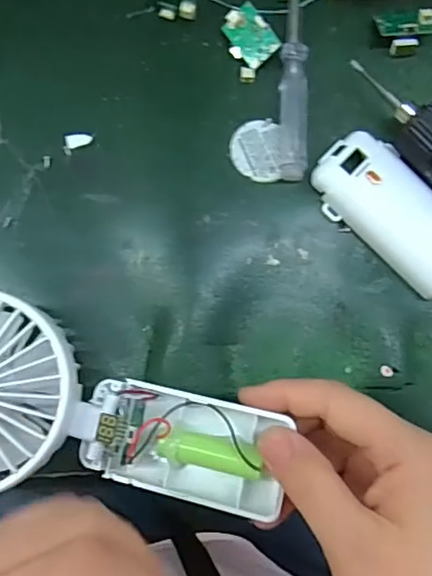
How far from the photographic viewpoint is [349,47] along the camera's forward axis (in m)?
0.31

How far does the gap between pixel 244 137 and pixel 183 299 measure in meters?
0.09

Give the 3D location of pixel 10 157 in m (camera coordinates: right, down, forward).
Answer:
(-0.108, -0.069, 0.301)

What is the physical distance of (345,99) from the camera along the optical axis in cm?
30.7

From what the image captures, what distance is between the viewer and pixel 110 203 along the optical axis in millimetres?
298

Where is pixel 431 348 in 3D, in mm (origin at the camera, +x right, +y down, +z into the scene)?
(113, 32, 288)

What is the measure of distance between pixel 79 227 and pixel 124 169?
1.53 inches

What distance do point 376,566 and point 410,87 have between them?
0.24 m

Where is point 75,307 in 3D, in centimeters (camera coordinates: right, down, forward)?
(-7.2, 1.0, 29.2)

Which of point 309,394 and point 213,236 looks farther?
point 213,236

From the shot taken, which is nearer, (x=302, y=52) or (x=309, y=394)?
(x=309, y=394)

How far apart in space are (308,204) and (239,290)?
0.06 meters

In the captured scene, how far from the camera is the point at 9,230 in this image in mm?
295

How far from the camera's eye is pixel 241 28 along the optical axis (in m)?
0.30

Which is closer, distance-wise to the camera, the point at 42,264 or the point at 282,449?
the point at 282,449

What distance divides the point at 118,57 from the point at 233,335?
0.16 meters

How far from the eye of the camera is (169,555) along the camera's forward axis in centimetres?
35.5

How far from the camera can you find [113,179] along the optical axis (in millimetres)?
301

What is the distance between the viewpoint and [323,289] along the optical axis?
0.29m

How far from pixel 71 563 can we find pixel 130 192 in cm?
17.9

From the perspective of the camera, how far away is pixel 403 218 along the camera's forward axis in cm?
28.4
